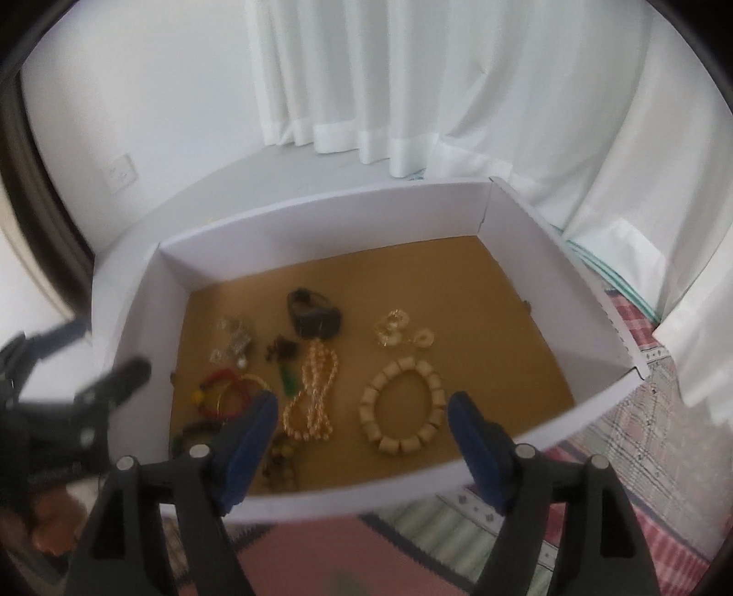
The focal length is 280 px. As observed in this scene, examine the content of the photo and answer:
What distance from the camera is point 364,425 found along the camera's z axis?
23.3 cm

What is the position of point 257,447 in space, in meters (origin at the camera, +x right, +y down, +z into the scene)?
(-0.036, 0.046, 0.085)

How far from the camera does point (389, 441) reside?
0.22 meters

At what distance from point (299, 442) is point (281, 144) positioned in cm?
81.1

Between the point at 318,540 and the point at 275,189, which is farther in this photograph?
the point at 275,189

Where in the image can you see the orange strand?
(314, 390)

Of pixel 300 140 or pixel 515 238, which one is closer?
pixel 515 238

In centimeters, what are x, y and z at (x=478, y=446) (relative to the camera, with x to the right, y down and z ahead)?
(3.8, 4.3, 7.9)

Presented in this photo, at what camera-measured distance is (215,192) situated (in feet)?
1.91

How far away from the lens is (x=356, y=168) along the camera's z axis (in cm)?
56.5

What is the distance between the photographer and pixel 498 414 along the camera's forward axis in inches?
9.16

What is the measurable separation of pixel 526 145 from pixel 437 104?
0.616 ft

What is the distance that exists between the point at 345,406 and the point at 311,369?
5.3cm

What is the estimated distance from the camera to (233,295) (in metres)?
0.35

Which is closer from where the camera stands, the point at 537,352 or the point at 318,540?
the point at 318,540

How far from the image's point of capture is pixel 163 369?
0.857 ft

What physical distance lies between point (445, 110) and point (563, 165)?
0.740ft

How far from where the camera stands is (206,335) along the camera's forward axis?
12.32 inches
